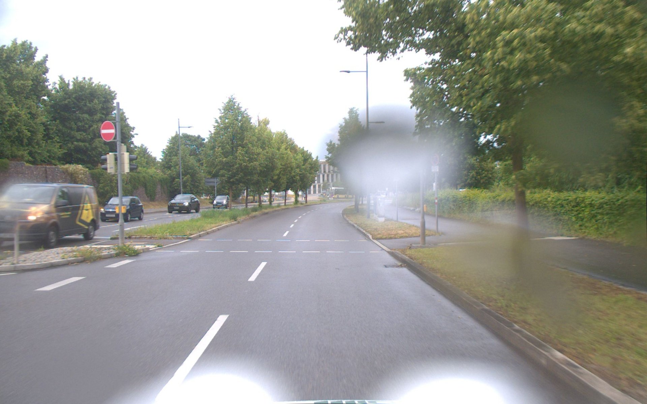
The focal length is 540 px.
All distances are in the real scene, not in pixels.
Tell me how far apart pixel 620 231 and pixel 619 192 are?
2.49m

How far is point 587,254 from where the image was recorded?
12381 millimetres

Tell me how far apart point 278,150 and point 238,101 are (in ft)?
54.4

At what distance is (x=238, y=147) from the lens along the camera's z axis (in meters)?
38.7

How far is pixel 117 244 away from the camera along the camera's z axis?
1771cm

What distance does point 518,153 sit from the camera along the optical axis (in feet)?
29.0

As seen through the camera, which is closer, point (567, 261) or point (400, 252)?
point (567, 261)

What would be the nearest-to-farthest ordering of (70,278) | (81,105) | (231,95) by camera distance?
(70,278), (231,95), (81,105)

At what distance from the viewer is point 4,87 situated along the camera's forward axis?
36080 millimetres

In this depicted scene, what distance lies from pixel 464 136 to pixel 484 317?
2772 mm

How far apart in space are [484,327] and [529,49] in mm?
3125

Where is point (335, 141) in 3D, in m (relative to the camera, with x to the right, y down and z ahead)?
(0.57, -4.66, 46.84)

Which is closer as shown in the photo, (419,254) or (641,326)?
(641,326)

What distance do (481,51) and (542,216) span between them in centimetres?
1499

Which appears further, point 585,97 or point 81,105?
point 81,105

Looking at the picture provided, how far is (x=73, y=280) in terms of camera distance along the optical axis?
33.6 feet

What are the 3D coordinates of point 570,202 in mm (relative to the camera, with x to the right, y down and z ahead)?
(8020, 124, 18052)

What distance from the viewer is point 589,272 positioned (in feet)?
32.0

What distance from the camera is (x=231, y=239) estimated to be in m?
19.7

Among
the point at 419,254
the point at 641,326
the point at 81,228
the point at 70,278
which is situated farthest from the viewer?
the point at 81,228

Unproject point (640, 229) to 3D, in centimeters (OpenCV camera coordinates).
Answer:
(830, 78, 1447)

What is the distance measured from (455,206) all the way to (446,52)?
2538 centimetres

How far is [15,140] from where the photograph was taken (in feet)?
143
